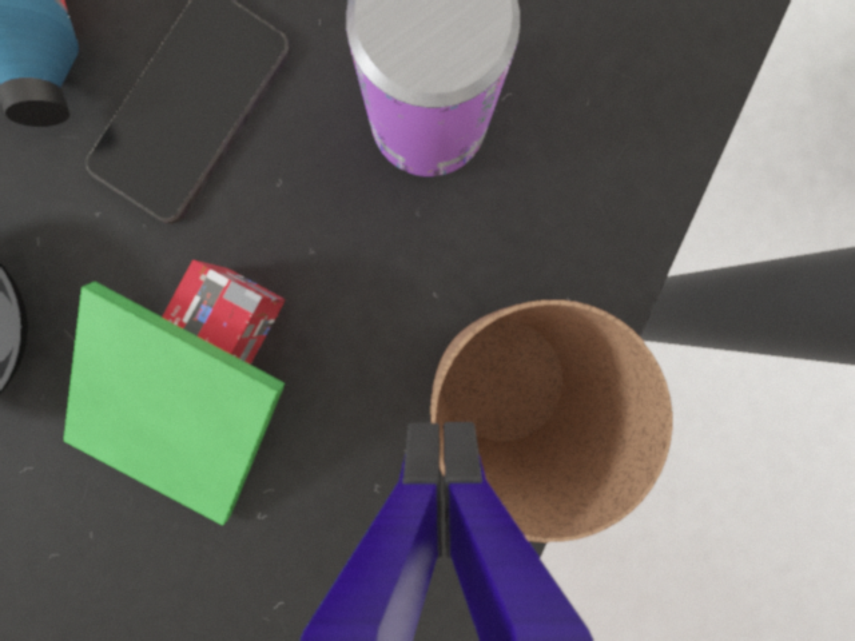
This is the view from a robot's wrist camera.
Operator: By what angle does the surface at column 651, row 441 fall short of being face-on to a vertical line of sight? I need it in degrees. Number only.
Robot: 89
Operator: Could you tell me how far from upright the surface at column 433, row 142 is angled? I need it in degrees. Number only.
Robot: 0
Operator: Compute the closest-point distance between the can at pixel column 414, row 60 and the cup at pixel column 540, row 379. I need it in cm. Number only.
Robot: 9.0
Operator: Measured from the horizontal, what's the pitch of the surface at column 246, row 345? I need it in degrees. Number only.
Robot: 90
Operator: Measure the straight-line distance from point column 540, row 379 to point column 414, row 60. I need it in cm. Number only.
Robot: 20.0
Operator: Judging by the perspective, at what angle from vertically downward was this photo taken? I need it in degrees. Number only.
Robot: 1
